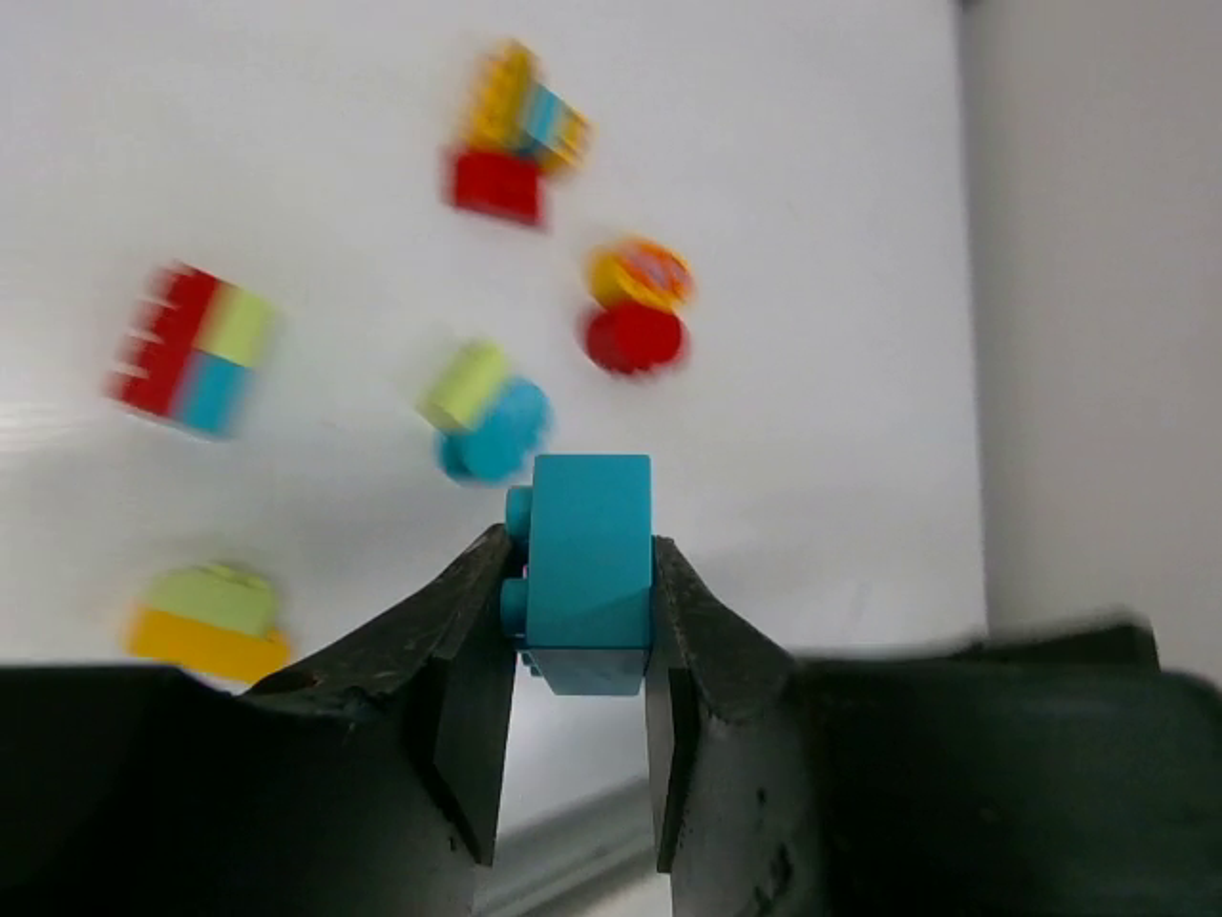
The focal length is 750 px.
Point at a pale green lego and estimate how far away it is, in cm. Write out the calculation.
Location: (222, 597)
Endpoints: (204, 621), (221, 564)
Span in pixels = √((221 − 204)² + (621 − 564)²) = 59 px
Actual span ≈ 2.5 cm
Distance from the camera = focal length × actual span / span in pixels = 750 × 2.5 / 59 = 31.8 cm
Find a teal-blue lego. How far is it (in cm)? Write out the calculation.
Location: (583, 524)
Endpoints: (526, 575), (652, 575)
Span in pixels = 652 − 526 = 126 px
Actual span ≈ 2.1 cm
Distance from the camera = focal length × actual span / span in pixels = 750 × 2.1 / 126 = 12.5 cm
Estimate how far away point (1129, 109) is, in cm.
69.3
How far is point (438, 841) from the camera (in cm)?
7.7
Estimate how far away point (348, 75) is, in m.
0.384
